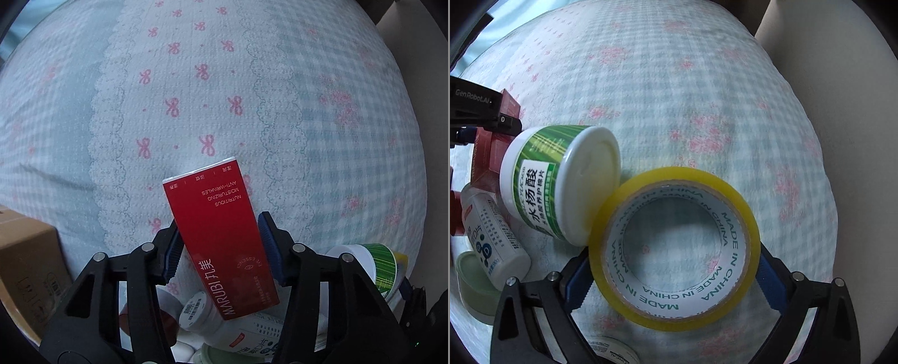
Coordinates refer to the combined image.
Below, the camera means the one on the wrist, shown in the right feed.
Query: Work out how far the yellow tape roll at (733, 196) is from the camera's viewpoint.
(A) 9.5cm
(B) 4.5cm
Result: A
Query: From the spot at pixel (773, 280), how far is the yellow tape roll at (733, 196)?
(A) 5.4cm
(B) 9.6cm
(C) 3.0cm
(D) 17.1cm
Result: A
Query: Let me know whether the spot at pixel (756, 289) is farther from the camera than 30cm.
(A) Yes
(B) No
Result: B
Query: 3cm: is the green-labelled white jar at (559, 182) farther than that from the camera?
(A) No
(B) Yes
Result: B
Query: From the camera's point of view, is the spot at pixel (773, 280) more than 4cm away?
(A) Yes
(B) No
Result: A
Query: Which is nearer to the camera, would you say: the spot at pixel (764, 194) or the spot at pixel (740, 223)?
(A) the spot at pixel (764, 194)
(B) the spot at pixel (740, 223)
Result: B
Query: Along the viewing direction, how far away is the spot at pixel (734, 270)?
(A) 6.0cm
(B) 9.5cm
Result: B
